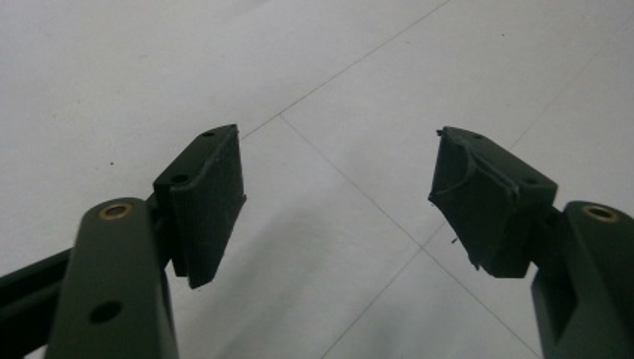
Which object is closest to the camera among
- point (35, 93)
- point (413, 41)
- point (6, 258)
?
point (6, 258)

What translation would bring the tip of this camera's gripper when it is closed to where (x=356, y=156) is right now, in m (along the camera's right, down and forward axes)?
(0.014, -0.007, 0.048)

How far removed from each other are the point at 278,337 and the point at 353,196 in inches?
2.54

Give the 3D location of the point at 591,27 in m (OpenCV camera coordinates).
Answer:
(0.181, -0.101, 0.213)

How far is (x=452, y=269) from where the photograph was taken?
0.133m

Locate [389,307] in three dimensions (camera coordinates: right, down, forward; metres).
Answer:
(0.028, 0.049, 0.124)

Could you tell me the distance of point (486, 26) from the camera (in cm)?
20.7

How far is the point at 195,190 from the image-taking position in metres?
0.073

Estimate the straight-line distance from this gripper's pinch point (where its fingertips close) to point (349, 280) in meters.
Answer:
0.050

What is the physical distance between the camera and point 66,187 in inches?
5.44

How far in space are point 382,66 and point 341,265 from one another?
11.6 cm

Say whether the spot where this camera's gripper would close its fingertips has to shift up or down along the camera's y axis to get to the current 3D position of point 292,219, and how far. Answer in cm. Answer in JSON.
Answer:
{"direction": "down", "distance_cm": 2.1}

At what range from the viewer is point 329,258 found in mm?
132

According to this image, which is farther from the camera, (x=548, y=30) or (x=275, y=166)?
(x=548, y=30)

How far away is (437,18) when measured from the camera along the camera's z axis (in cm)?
20.7

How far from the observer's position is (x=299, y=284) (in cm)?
12.6

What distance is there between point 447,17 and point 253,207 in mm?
175

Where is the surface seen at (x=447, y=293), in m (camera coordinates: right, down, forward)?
(0.052, 0.045, 0.128)

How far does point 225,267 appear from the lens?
128 millimetres

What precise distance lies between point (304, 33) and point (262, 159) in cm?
9.0

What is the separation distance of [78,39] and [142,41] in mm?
35

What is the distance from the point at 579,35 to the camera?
209 mm

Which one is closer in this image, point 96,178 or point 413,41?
point 96,178

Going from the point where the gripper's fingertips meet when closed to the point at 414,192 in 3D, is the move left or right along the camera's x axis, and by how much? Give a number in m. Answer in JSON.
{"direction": "right", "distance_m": 0.040}

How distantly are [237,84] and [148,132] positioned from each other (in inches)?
1.97

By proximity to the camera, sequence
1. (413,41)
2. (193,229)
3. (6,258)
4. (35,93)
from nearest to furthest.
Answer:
(193,229)
(6,258)
(35,93)
(413,41)

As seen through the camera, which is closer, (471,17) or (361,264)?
(361,264)
